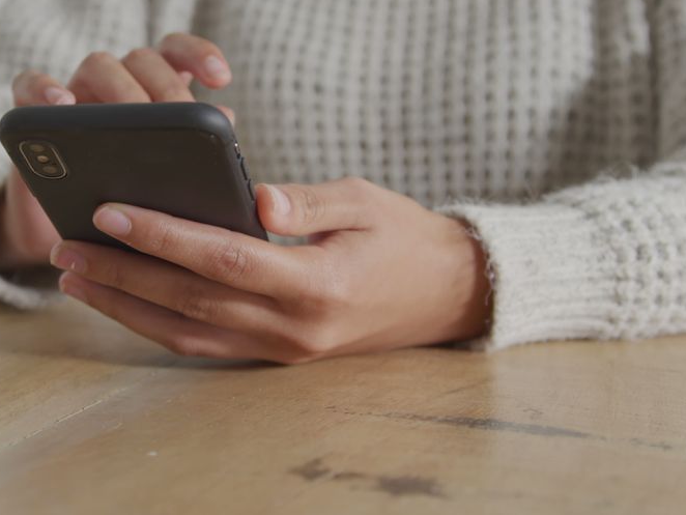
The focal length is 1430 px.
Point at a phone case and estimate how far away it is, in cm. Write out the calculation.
Location: (134, 164)
Edge pixels: (1, 141), (250, 181)
Size in the image = sqrt((250 - 1)^2 + (181 - 141)^2) = 252 px
Physical size: about 7.8 cm
Depth = focal length * physical size / size in the image = 1430 * 7.8 / 252 = 44.3 cm
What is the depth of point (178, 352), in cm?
49.0
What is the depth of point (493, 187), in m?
0.663
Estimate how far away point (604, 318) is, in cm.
51.4
